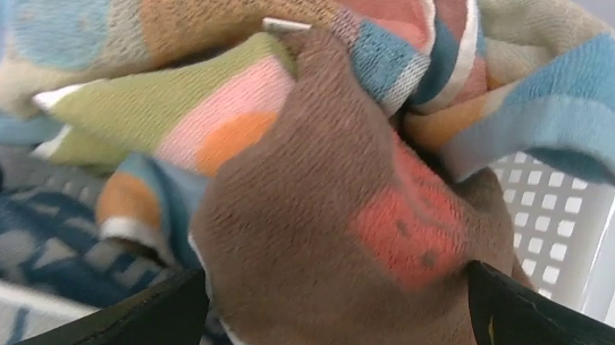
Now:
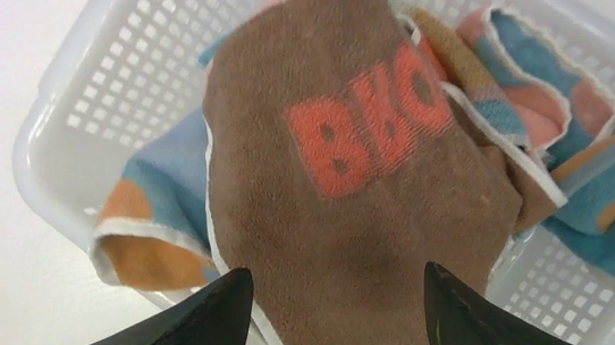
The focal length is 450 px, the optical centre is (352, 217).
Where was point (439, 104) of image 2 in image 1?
moved
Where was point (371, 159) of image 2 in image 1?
moved
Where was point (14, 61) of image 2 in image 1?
out of view
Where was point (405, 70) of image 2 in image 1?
moved
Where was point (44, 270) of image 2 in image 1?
out of view
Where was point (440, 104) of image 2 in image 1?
moved
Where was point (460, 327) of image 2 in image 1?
on the gripper
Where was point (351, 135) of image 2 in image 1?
moved
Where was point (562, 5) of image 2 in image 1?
out of view
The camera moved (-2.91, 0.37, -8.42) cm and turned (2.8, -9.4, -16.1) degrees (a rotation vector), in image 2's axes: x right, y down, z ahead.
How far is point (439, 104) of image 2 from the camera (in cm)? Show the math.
Same point in image 1: it moved, so can't triangulate
Depth by eye: about 19.3 cm
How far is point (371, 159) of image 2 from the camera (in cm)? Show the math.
Same point in image 1: it moved, so can't triangulate
Depth by eye: about 18.6 cm
